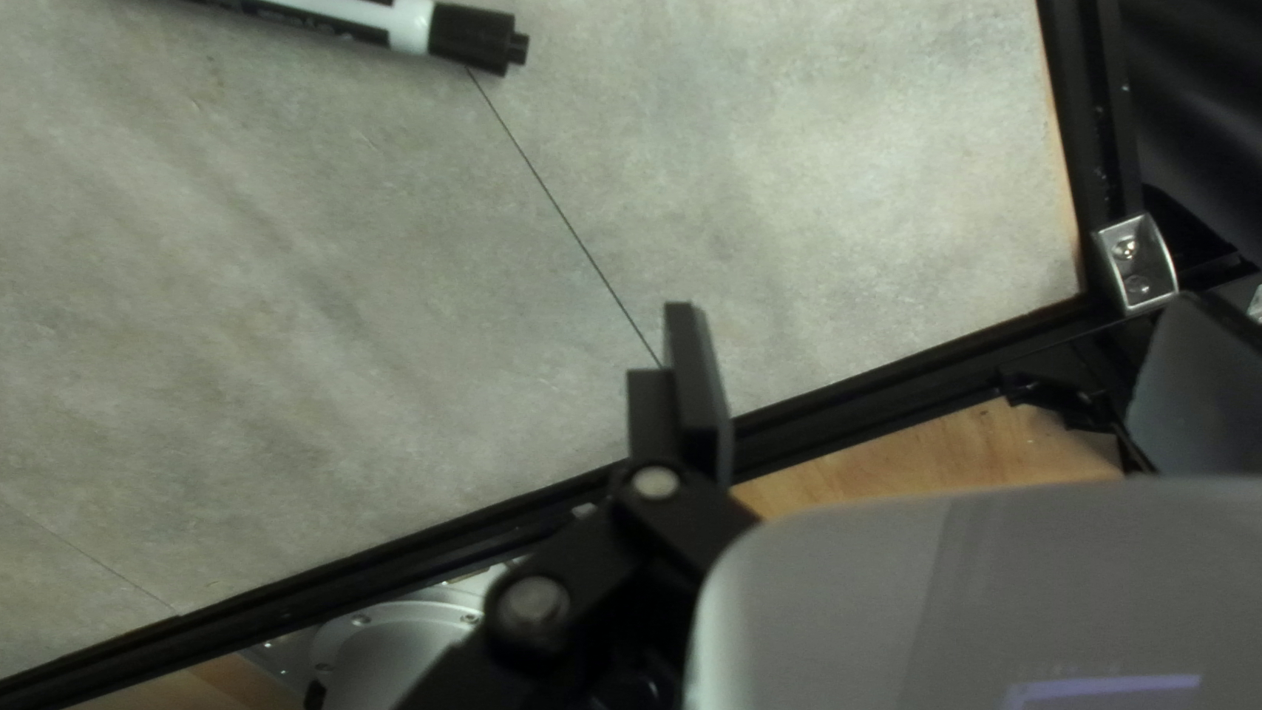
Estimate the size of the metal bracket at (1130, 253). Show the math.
True size ≈ 3.4 cm
Edge pixels: (1119, 221), (1151, 309)
Size in the image = √((1151 − 1119)² + (309 − 221)²) = 94 px
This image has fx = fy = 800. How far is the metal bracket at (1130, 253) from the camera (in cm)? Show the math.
Distance = focal length × true size / size in the image = 800 × 3.4 / 94 = 28.9 cm
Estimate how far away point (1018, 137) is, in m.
0.261
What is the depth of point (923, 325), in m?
0.304
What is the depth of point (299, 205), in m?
0.260
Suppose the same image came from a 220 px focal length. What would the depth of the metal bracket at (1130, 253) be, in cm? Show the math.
Distance = focal length × true size / size in the image = 220 × 3.4 / 94 = 8.0 cm
